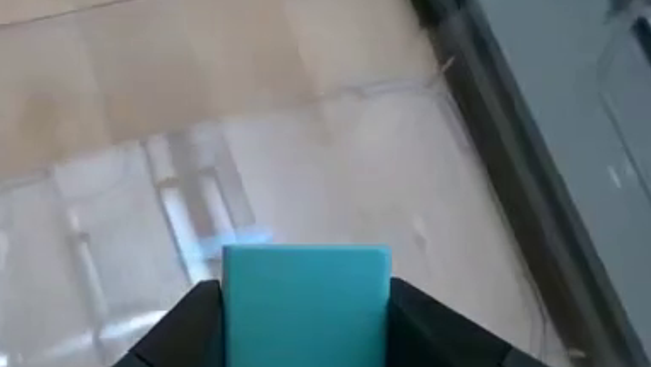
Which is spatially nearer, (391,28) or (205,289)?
(205,289)

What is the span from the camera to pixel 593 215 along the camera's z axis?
0.847 feet

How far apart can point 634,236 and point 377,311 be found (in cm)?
20.8

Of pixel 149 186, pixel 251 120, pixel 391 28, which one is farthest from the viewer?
pixel 391 28

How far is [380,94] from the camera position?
26.9 cm

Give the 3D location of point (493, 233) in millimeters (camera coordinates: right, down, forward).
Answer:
(74, 23, 261)

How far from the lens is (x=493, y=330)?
24.7cm

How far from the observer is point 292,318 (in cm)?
9.2

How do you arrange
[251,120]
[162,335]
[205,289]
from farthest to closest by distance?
[251,120] > [205,289] > [162,335]

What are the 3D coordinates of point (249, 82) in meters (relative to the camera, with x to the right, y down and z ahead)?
(-0.035, -0.046, 0.254)

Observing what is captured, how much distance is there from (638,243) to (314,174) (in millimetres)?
145

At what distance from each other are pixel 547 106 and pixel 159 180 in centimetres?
17.8

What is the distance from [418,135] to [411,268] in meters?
0.06

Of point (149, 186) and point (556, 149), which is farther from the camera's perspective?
point (556, 149)

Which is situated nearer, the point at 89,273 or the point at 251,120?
the point at 89,273

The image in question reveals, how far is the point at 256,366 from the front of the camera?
0.09 metres

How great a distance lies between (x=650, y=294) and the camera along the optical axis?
0.26 metres

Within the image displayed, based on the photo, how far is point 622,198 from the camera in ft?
0.88

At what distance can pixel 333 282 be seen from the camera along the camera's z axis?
0.09 meters

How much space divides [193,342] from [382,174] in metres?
0.19

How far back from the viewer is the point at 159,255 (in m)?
0.22

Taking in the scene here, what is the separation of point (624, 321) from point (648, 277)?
0.02 meters

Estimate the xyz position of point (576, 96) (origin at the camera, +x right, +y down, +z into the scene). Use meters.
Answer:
(0.115, -0.040, 0.277)
